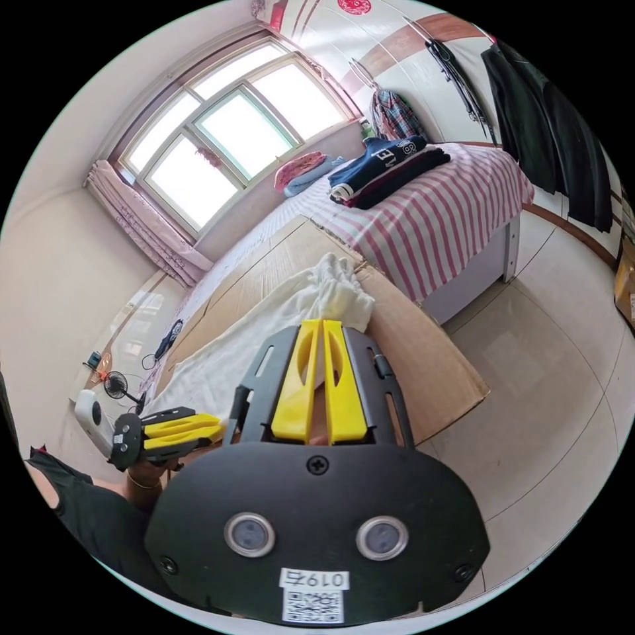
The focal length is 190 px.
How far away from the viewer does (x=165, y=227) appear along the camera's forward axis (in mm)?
2445

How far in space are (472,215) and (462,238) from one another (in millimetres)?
108

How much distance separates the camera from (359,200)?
631mm

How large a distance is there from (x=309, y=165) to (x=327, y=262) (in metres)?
2.651

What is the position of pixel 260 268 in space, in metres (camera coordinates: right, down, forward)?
(-0.297, -0.283, 0.903)

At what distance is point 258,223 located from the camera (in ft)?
9.533

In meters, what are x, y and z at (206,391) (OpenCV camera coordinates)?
(-0.340, 0.205, 0.485)

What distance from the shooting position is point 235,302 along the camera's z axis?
83.0 centimetres

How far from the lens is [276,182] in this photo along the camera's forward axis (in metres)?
2.211

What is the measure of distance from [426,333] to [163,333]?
3027mm

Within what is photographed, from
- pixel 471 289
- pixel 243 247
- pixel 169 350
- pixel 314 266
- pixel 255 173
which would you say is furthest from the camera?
pixel 255 173

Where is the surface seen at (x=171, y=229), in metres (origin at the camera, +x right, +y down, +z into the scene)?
(-2.711, -1.733, 2.536)

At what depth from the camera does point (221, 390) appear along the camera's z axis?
441mm

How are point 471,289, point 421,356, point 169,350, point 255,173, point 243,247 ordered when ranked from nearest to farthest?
point 421,356
point 471,289
point 169,350
point 243,247
point 255,173

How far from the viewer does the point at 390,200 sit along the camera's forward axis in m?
0.572

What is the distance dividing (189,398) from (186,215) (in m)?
4.063

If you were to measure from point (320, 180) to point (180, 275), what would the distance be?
2945 mm

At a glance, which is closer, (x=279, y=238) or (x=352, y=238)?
(x=352, y=238)

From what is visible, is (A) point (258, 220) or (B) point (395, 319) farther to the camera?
(A) point (258, 220)

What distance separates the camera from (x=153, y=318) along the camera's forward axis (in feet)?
6.935

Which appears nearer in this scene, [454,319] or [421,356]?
[421,356]

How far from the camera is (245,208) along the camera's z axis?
2.753 m

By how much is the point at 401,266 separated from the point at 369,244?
0.470ft
